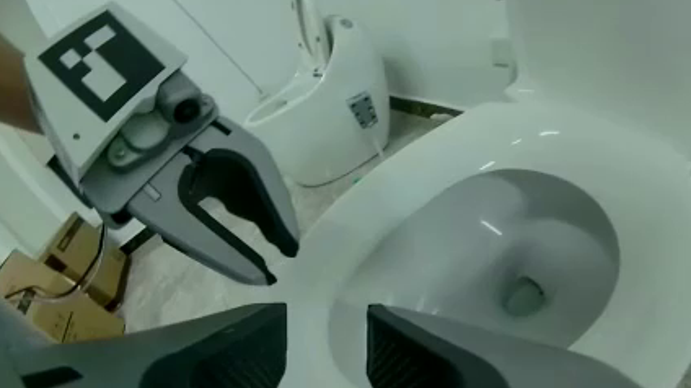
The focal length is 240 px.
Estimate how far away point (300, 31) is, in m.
1.03
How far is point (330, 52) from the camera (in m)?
0.86
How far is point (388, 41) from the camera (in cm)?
107.0
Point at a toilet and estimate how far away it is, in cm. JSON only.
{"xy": [323, 124], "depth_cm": 94.8}
